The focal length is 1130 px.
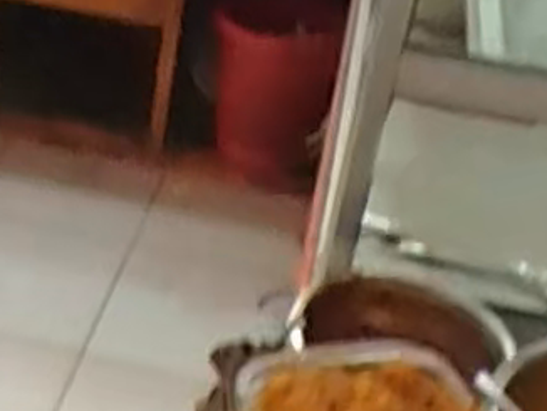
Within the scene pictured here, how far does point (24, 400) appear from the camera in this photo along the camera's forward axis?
7.236ft

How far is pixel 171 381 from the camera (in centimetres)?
229.4

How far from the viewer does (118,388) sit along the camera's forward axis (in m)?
2.265

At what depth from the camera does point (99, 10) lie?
258.9cm

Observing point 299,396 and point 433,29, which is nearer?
point 299,396

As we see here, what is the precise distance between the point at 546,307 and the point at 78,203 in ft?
5.613

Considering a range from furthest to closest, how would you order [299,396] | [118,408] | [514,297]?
[118,408], [514,297], [299,396]

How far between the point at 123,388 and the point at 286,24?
870mm

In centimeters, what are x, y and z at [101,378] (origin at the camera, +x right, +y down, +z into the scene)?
(-34.9, 35.1, 227.5)

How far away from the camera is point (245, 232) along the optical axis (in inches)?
107.91

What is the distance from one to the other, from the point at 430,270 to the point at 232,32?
1446mm

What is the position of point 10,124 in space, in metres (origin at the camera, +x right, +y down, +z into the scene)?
(-0.666, -0.205, 2.857)

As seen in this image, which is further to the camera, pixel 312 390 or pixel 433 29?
pixel 433 29

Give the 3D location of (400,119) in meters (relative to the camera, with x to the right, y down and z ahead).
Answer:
(0.151, -0.102, 1.374)

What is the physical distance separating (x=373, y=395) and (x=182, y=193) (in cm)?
199.5

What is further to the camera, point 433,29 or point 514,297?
point 433,29

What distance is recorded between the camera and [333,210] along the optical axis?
130.2 centimetres

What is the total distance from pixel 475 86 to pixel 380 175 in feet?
1.122

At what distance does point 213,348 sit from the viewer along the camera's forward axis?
236.5 cm

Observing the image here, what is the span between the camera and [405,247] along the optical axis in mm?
1268

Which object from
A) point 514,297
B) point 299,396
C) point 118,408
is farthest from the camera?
point 118,408

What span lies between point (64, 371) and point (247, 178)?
2.307 ft

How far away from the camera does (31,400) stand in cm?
220.8
